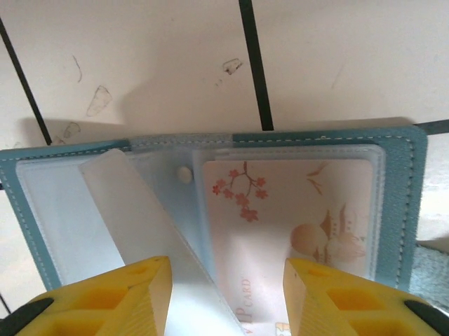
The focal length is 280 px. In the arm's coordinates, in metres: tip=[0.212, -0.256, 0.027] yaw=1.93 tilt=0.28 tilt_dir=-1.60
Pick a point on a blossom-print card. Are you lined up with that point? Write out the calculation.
Blossom-print card: at (275, 210)
Spot straight below the gripper: (233, 254)
Offset right in the image ≈ 0.013 m
Offset up in the image ≈ 0.018 m
Image right, in the arm's axes = (cos(yaw), sin(yaw)) = (cos(1.93), sin(1.93)) = (-0.352, 0.936)
Image up, in the arm's axes = (-sin(yaw), cos(yaw)) = (-0.936, -0.352)
Move = offset right × image right + offset up × image up = 0.013 × (-0.352, 0.936) + 0.018 × (-0.936, -0.352) = (-0.021, 0.006) m
New position = tip + move = (0.212, -0.256) + (-0.021, 0.006) = (0.191, -0.250) m
Distance to move = √((-0.021)² + 0.006²) = 0.022 m
Lined up (within 0.02 m)? 0.022 ≥ 0.02, so no
